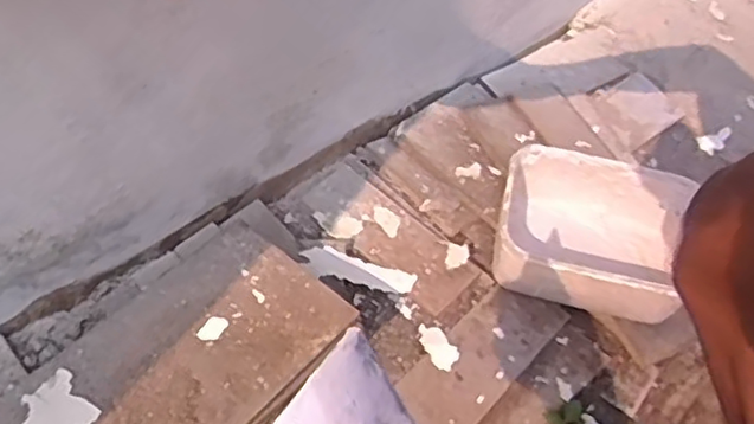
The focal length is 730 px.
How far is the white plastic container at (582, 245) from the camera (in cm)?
72.1
